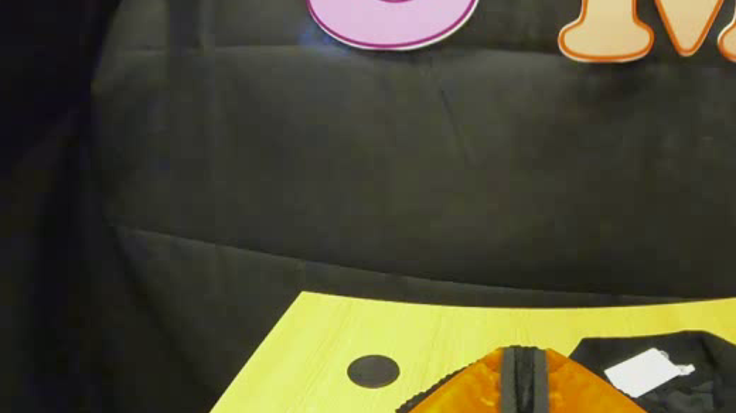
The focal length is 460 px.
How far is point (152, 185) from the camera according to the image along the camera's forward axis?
707 mm

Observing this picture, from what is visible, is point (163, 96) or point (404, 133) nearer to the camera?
point (404, 133)

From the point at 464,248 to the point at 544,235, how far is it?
10.1cm

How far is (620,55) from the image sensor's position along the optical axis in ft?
1.279

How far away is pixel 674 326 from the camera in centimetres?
38.9

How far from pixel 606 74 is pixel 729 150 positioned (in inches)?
7.28

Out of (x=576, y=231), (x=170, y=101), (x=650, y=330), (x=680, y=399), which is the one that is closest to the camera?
(x=680, y=399)

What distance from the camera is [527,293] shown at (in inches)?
21.67

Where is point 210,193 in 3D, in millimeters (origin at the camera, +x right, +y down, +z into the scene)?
(-250, -15, 673)

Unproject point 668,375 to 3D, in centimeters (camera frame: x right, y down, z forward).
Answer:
(24.7, 18.8, 31.3)

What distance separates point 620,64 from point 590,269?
11.45 inches

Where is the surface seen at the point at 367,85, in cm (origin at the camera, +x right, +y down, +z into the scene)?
(-0.6, -16.3, 53.0)

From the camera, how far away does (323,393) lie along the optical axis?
380 mm

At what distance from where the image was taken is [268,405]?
36.6 centimetres

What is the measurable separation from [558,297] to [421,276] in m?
0.183

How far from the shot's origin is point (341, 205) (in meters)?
0.597

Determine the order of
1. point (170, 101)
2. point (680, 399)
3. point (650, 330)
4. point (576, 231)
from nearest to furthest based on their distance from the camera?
point (680, 399) → point (650, 330) → point (576, 231) → point (170, 101)

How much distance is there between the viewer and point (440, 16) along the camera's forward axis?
46.8 centimetres

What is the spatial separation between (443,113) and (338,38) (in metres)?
0.176

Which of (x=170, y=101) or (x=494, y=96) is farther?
(x=170, y=101)

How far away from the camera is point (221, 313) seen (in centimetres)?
76.5

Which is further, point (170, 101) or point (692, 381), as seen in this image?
point (170, 101)

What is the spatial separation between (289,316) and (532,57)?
42.7 centimetres
